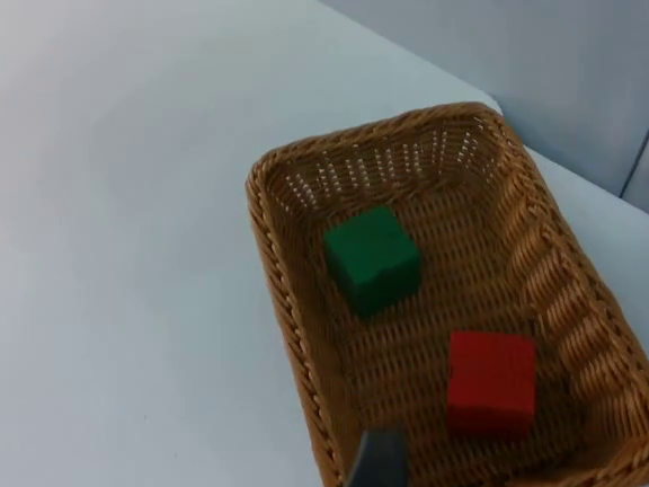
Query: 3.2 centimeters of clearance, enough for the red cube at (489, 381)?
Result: no
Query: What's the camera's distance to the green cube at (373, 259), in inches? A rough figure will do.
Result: 17
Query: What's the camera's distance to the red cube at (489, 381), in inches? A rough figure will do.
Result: 16
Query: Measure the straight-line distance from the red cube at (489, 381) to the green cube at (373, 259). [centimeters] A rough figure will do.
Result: 11
